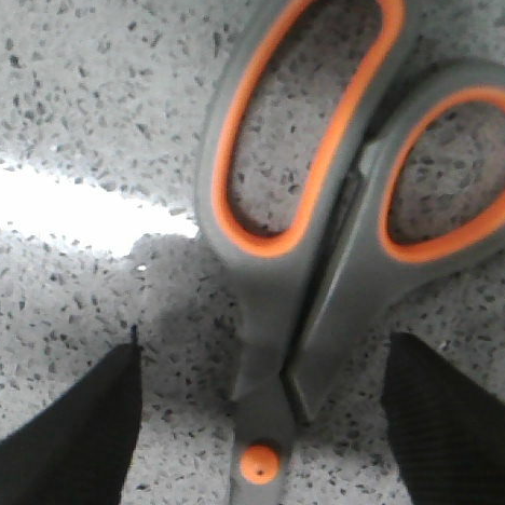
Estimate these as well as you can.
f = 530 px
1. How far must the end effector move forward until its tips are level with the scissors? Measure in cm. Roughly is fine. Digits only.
1
